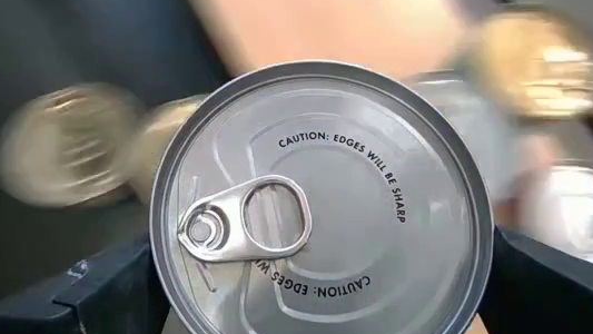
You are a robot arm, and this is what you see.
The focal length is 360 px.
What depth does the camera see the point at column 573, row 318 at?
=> 0.065 metres, roughly.
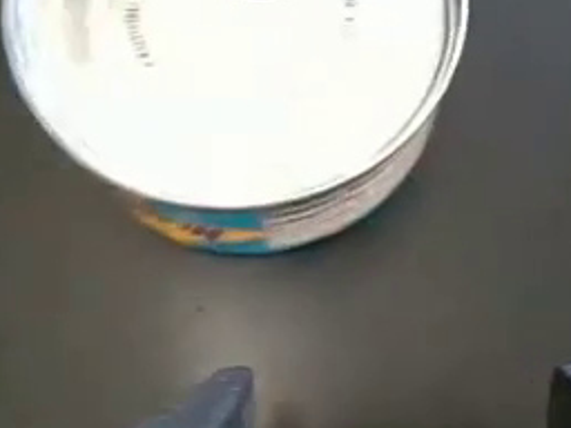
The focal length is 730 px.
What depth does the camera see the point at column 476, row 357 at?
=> 0.147 metres, roughly.
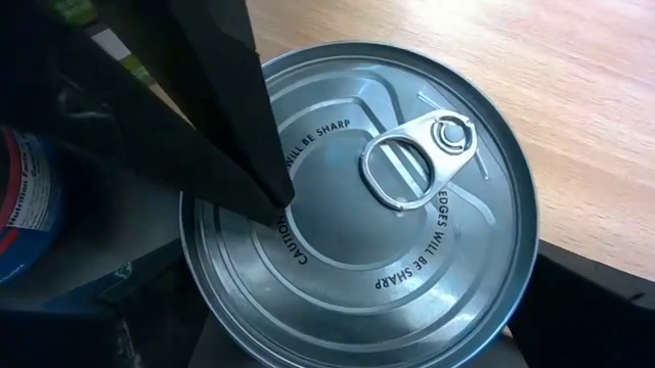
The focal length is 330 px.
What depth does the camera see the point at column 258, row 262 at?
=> 0.077 metres, roughly.
